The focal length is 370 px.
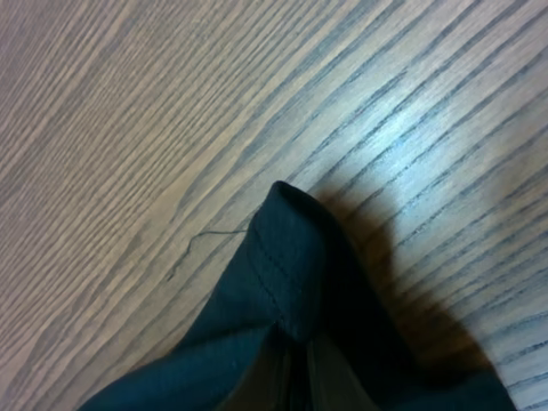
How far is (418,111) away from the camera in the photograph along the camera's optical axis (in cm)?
13.5

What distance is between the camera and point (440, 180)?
0.437ft

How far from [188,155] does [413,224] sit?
4.31 inches

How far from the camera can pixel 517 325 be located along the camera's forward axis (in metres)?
0.125

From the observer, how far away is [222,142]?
6.86 inches

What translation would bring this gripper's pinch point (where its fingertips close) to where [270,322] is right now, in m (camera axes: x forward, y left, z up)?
(0.068, 0.008, -0.017)

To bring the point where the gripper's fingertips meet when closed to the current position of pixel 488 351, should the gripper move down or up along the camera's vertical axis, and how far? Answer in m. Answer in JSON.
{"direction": "down", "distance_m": 0.019}

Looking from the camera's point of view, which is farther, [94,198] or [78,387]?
[78,387]

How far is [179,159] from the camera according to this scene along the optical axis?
18.6cm

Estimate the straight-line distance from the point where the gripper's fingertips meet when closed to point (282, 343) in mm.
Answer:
20

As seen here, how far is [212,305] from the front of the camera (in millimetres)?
181

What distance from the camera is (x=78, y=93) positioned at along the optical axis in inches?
8.41

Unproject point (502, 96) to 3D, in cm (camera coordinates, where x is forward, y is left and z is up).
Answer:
(12.2, -7.9, 3.8)

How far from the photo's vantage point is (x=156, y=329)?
0.203 metres

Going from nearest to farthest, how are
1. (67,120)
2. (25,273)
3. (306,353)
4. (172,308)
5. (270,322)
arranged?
(306,353) → (270,322) → (172,308) → (67,120) → (25,273)

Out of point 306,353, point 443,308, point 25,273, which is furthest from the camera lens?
point 25,273

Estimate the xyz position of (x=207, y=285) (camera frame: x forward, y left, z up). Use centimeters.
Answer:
(18.5, 3.3, -4.0)

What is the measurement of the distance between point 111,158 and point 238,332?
0.116 m

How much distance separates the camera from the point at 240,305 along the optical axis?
0.171m

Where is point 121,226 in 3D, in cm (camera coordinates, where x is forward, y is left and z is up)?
(20.8, 8.3, -1.2)

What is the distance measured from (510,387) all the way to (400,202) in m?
0.078

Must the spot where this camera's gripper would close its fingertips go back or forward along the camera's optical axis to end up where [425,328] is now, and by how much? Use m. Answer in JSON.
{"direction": "forward", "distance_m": 0.045}

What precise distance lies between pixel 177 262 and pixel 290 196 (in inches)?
2.91

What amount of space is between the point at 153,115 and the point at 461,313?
0.167 metres

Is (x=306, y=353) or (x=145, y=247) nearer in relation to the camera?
(x=306, y=353)

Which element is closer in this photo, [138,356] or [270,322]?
[270,322]

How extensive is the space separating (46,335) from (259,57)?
22.0 cm
